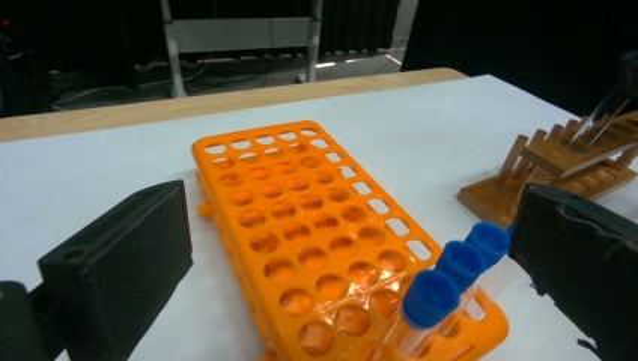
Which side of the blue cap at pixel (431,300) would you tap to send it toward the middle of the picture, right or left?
right
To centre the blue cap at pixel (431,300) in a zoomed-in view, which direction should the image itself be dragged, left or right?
left
